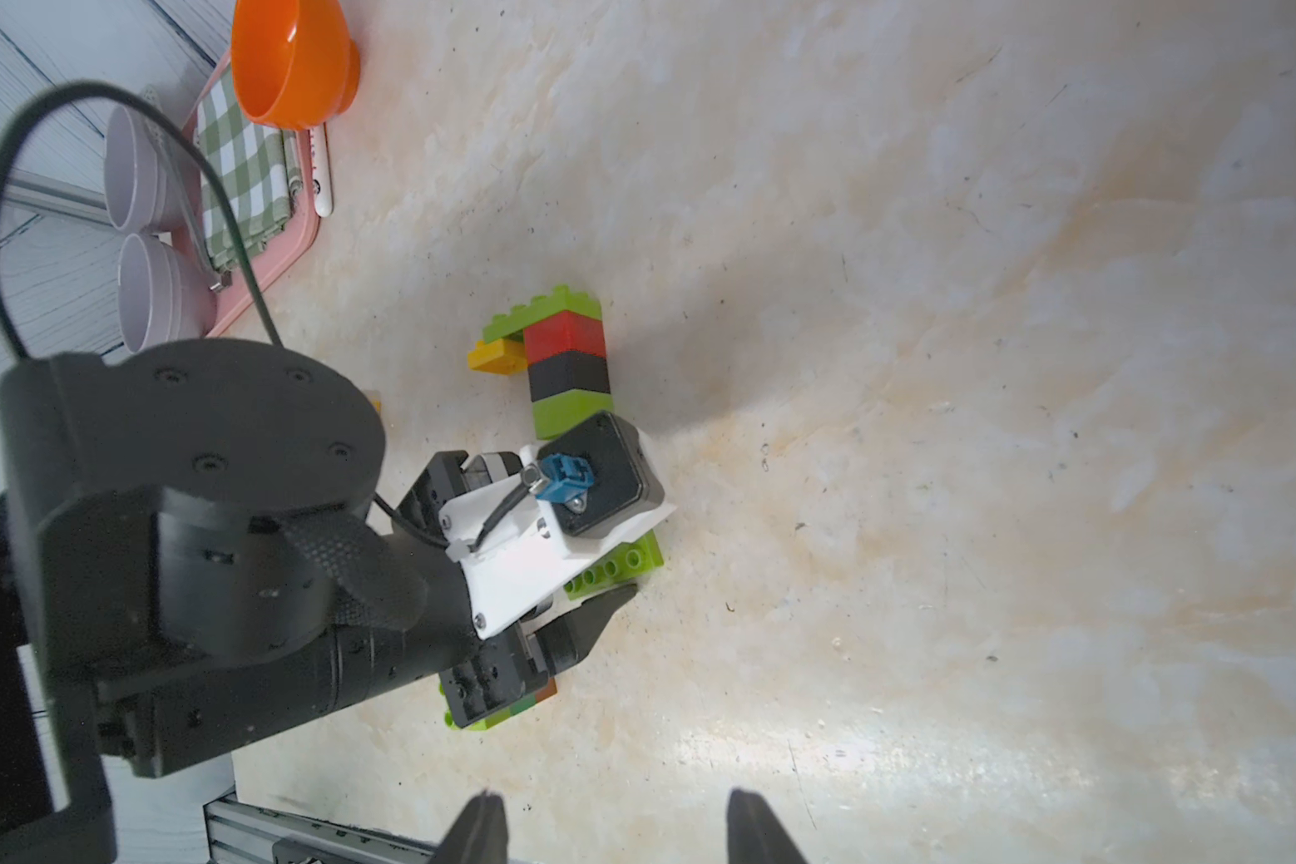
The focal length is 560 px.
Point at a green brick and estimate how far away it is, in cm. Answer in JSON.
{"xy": [566, 299], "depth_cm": 28.7}
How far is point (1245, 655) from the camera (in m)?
0.172
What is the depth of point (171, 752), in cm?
14.8
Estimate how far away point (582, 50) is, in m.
0.308
